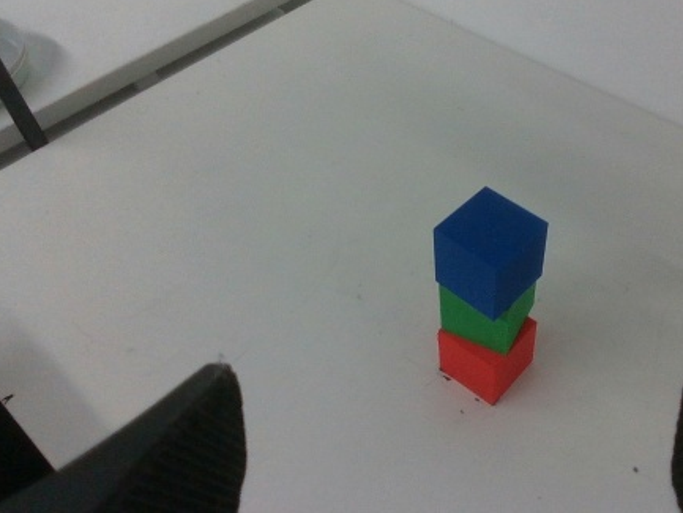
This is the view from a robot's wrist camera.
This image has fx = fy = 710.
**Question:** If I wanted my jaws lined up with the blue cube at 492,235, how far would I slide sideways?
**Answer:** 3.4cm right

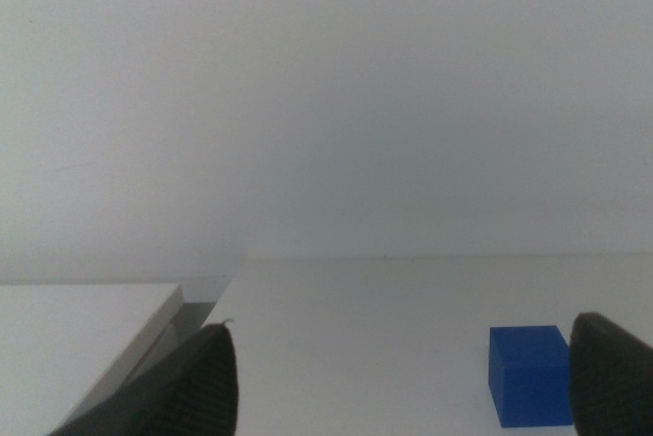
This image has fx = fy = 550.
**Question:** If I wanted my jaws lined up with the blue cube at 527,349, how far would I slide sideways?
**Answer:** 9.7cm right

